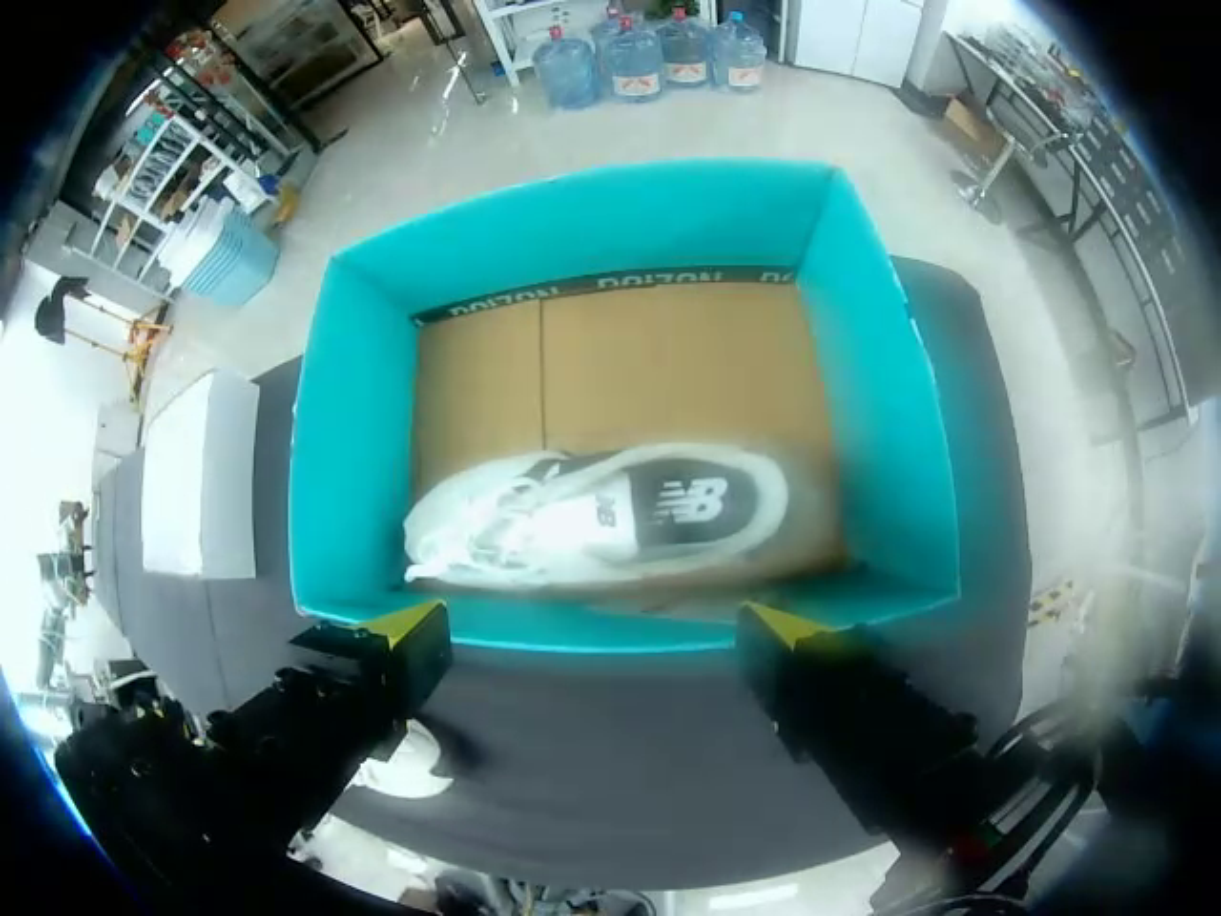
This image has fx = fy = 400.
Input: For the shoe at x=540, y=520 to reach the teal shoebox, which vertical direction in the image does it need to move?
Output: Up.
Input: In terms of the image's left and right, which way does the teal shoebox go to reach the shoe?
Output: Left.
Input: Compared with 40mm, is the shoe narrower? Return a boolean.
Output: False
